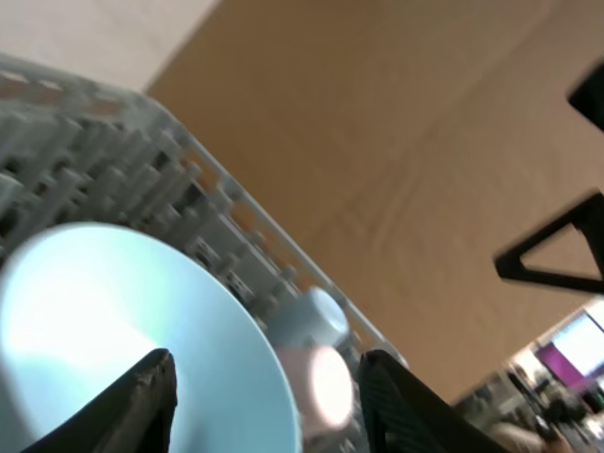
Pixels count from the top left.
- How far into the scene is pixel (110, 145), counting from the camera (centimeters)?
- 43.6 centimeters
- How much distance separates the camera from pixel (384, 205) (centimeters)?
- 71.2 centimeters
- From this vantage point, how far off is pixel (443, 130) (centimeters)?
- 67.8 centimeters
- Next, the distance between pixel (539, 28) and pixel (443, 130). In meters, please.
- 0.194 meters
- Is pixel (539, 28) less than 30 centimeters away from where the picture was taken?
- nope
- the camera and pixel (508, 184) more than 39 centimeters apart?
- yep
